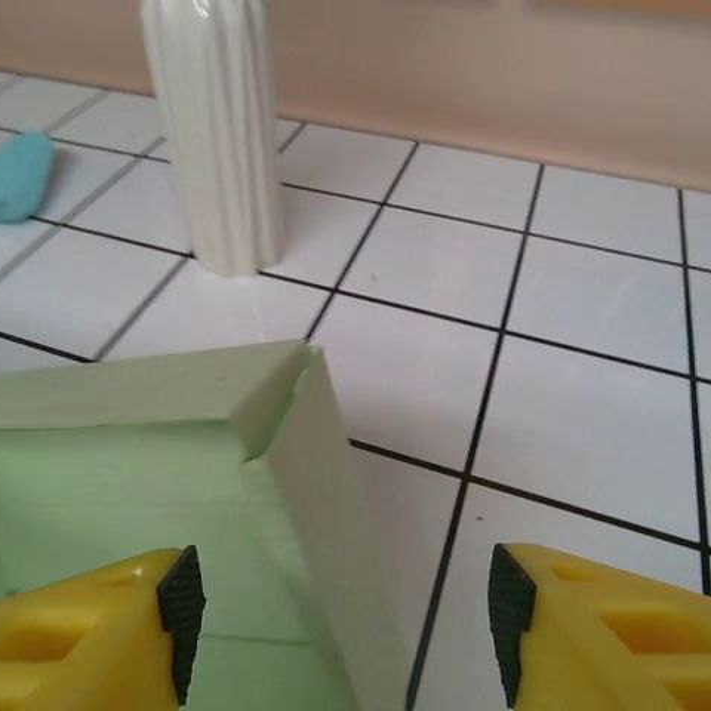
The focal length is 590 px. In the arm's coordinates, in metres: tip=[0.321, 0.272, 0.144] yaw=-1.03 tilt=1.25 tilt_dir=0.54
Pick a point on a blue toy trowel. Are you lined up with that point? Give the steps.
Blue toy trowel: pixel (5, 188)
Going straight down, the gripper lands: below the picture
Gap right in the picture ≈ -0.231 m
Gap up in the picture ≈ 0.330 m
Picture right, in the arm's axes = (cos(yaw), sin(yaw)) = (cos(-1.03), sin(-1.03)) = (0.515, -0.857)
Picture up, in the arm's axes = (-sin(yaw), cos(yaw)) = (0.857, 0.515)
Move = gap right * picture right + gap up * picture up = -0.231 * (0.515, -0.857) + 0.330 * (0.857, 0.515) = (0.164, 0.368) m
Target = tip + move = (0.321, 0.272) + (0.164, 0.368) = (0.485, 0.640) m
Distance to move = sqrt(0.164^2 + 0.368^2) = 0.403 m
Lined up (within 0.02 m)? 0.403 >= 0.02, so no
